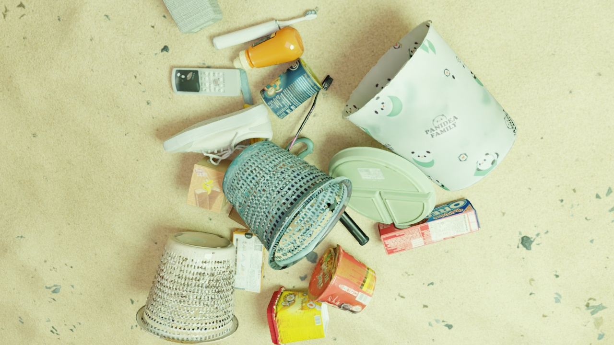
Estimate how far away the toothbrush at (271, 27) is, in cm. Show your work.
Opposite edges: (213, 44), (317, 14)
True size parallel to the image plane ≈ 22.1 cm
Apparent size = √((317 − 213)² + (44 − 14)²) = 108 px
Focal length ≈ 440 px
Distance = focal length × true size ÷ apparent size = 440 × 22.1 ÷ 108 = 90.0 cm
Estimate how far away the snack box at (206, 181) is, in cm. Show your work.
Opposite edges: (207, 156), (207, 209)
True size parallel to the image plane ≈ 11.7 cm
Apparent size = 209 − 156 = 53 px
Distance = focal length × true size ÷ apparent size = 440 × 11.7 ÷ 53 = 97.1 cm
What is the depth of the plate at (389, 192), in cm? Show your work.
Opposite edges: (330, 159), (432, 210)
True size parallel to the image plane ≈ 23.2 cm
Apparent size = √((432 − 330)² + (210 − 159)²) = 114 px
Distance = focal length × true size ÷ apparent size = 440 × 23.2 ÷ 114 = 89.5 cm
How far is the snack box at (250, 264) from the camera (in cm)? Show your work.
Opposite edges: (247, 230), (247, 291)
True size parallel to the image plane ≈ 14.6 cm
Apparent size = 291 − 230 = 61 px
Distance = focal length × true size ÷ apparent size = 440 × 14.6 ÷ 61 = 105.3 cm
